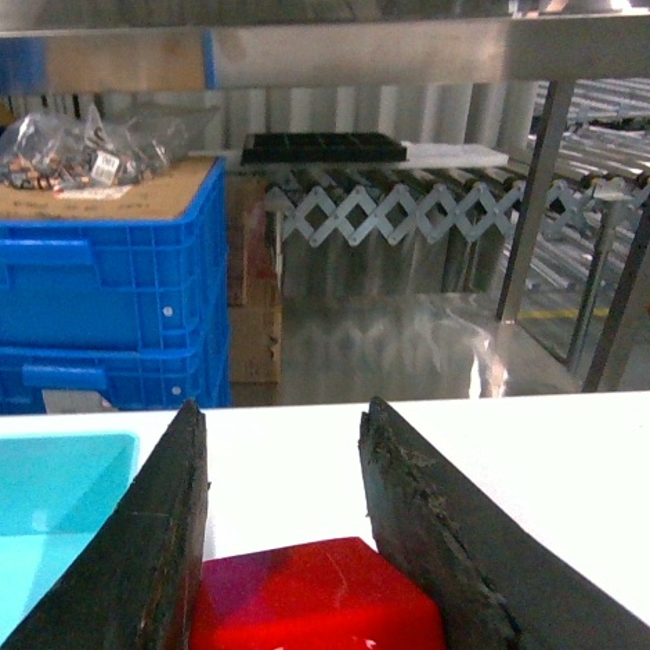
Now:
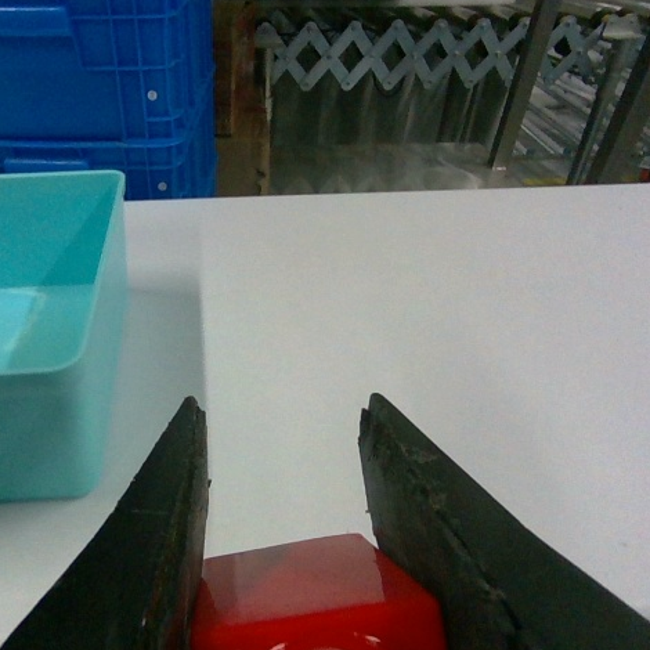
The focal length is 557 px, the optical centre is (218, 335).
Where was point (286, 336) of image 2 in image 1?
hidden
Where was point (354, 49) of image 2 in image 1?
[359, 209]
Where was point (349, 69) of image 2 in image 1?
[355, 227]
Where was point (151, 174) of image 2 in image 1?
[165, 381]
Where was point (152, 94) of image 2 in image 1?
[168, 310]
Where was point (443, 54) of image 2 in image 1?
[444, 213]
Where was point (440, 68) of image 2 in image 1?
[442, 225]
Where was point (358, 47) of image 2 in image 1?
[363, 208]
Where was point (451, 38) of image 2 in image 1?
[450, 199]
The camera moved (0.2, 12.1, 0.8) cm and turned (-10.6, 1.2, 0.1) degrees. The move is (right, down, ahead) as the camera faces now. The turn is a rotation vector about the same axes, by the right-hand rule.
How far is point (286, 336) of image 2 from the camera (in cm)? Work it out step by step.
Same point in image 1: hidden, so can't triangulate
Estimated depth ≈ 43.1 cm
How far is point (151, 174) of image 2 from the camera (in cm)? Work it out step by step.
Same point in image 1: (165, 381)
Lens distortion: small
Corrected for the turn = (165, 381) rotated by (10.6, -1.2, -0.1) degrees = (153, 278)
Shift in y = 278 − 174 = 104 px
Pixels from centre = 278 − 335 = -57 px
Depth = (focal length × move down − pixels from centre × move ahead) / shift = (557 × 12.1 − (-57) × 0.8) / 104 = (6739.7 − (-45.6)) / 104 = 6785.3 / 104 = 65.2 cm
